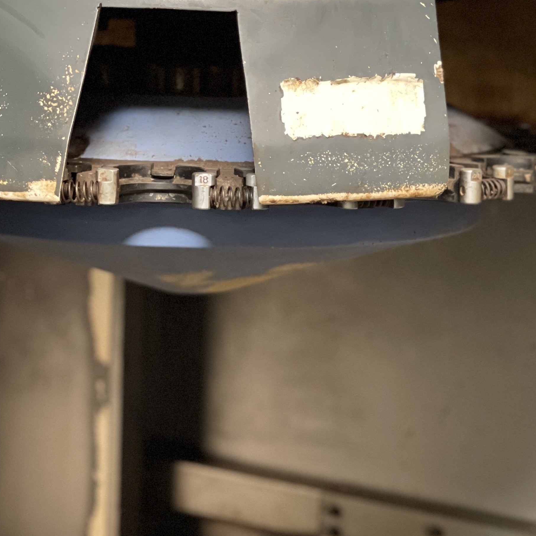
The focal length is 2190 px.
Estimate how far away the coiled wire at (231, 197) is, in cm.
150.0
